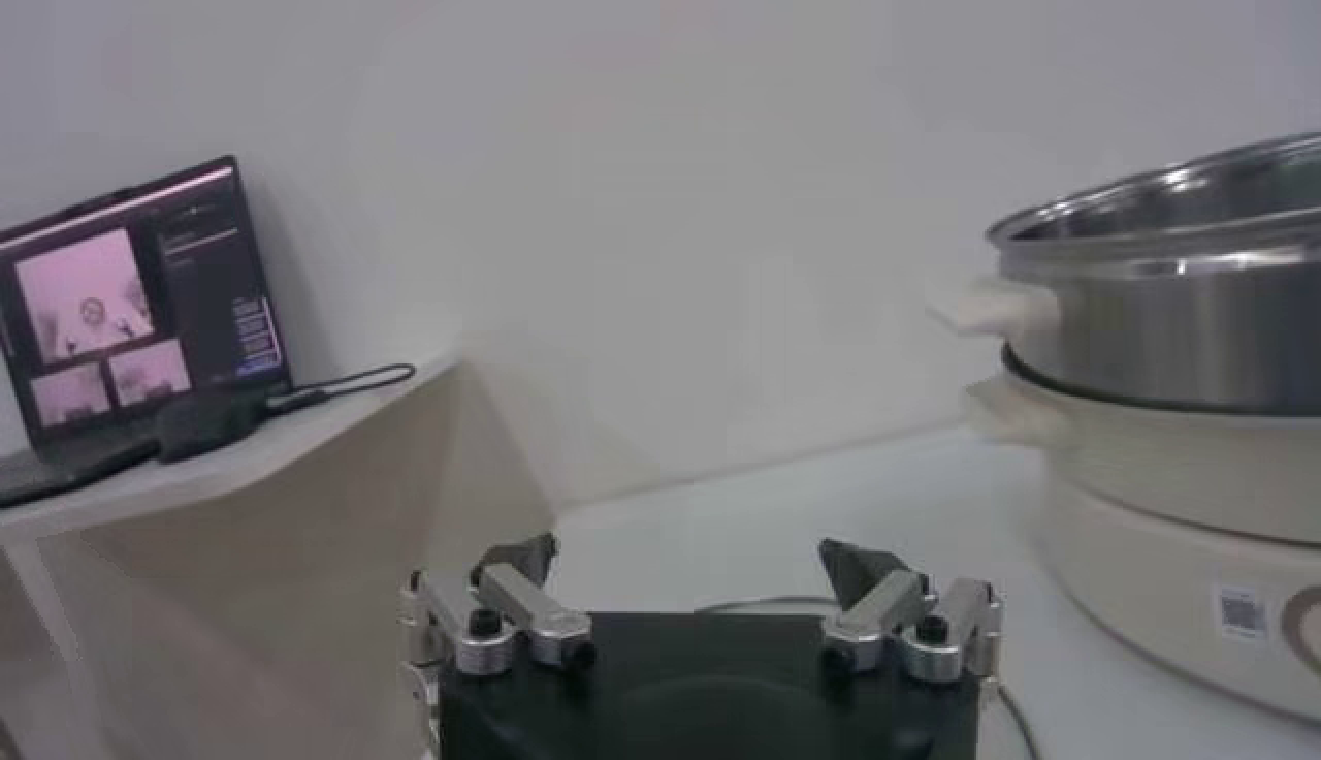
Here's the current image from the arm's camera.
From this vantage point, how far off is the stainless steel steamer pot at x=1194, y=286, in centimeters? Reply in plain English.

The stainless steel steamer pot at x=1194, y=286 appears at a camera distance of 26.3 centimeters.

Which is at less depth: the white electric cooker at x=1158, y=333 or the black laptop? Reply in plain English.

Between the white electric cooker at x=1158, y=333 and the black laptop, the one that comes first in depth is the white electric cooker.

